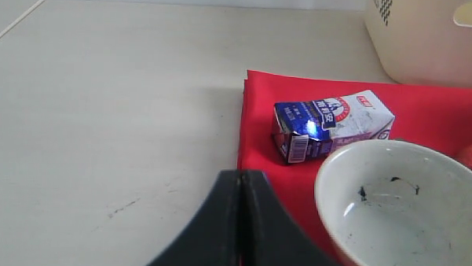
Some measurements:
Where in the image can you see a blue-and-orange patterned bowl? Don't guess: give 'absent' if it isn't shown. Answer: absent
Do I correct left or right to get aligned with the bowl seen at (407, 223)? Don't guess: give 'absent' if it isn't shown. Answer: Right.
